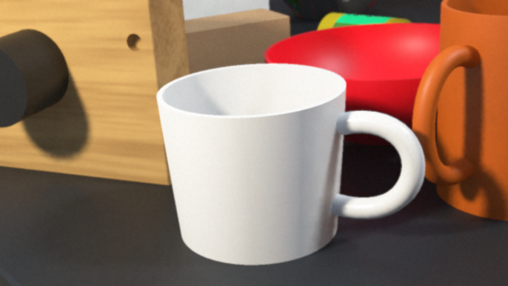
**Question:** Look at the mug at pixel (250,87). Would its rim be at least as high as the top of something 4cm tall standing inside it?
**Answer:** Yep

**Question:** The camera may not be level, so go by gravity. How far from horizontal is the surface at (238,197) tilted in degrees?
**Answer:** 86 degrees

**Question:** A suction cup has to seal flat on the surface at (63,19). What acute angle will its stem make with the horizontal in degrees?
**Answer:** 0 degrees

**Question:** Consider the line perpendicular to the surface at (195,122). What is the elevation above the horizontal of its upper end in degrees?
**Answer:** 3 degrees

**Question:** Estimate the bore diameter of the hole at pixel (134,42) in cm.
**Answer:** 1cm

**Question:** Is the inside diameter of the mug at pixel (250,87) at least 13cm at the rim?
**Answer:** Nope

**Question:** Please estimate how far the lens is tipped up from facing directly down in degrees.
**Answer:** 70 degrees

